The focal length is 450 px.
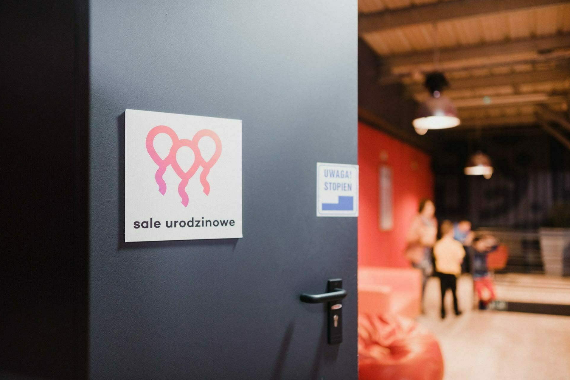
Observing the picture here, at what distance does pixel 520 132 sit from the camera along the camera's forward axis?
36.7ft

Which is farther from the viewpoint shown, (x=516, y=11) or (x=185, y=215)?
(x=516, y=11)

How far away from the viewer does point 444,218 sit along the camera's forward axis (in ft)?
38.1

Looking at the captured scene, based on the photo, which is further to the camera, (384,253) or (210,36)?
(384,253)

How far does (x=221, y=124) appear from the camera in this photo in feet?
4.67

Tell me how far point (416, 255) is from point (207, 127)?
551cm

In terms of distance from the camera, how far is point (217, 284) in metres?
1.41

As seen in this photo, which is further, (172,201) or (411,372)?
(411,372)

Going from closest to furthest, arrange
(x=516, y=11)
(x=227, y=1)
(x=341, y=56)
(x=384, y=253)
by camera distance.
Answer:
(x=227, y=1) → (x=341, y=56) → (x=516, y=11) → (x=384, y=253)

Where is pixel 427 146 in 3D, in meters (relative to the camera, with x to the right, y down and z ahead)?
(3.18, -0.97, 9.98)

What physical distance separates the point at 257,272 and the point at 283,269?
0.10 metres

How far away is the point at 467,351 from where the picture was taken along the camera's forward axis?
458cm

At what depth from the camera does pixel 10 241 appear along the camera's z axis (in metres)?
1.34

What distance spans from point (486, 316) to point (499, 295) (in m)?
1.63

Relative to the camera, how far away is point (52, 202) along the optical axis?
1.27 metres

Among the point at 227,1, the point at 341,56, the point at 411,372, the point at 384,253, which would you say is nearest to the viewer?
the point at 227,1

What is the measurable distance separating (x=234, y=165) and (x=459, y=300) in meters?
6.48

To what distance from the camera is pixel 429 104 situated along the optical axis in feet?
13.8

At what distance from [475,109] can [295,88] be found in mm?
8904

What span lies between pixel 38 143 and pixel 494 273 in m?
10.6

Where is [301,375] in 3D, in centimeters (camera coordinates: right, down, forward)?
(6, 66, 158)

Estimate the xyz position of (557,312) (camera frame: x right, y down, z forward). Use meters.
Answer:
(3.75, 1.69, 6.14)

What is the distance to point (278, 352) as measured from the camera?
1.53 m
